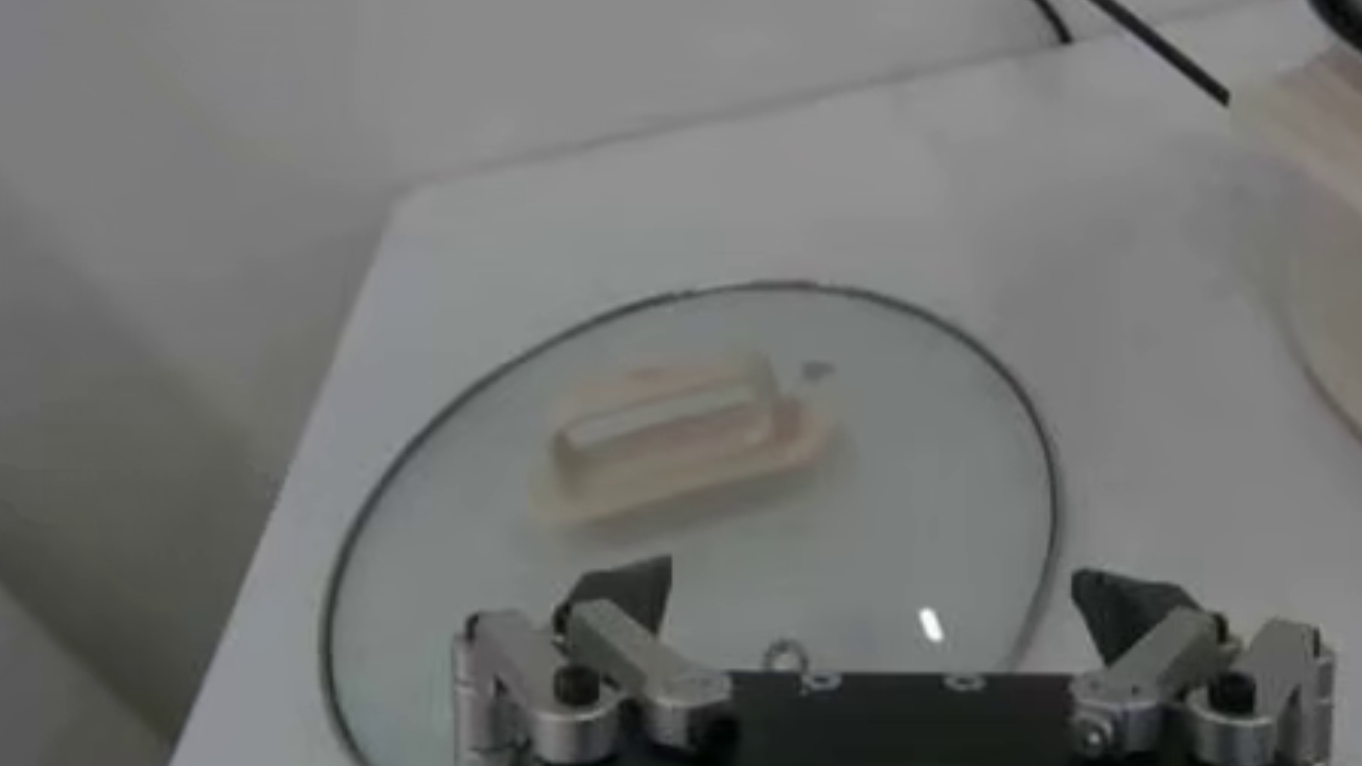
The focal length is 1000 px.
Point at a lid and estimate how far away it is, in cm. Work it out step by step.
Location: (773, 434)
Endpoints: (323, 651), (1032, 414)
Span in the image = √((1032 − 323)² + (651 − 414)²) = 748 px
Actual span ≈ 28.2 cm
Depth = focal length × actual span ÷ span in the image = 1000 × 28.2 ÷ 748 = 37.7 cm
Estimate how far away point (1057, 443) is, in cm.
39.1
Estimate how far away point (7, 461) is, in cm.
72.3
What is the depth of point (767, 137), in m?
0.629
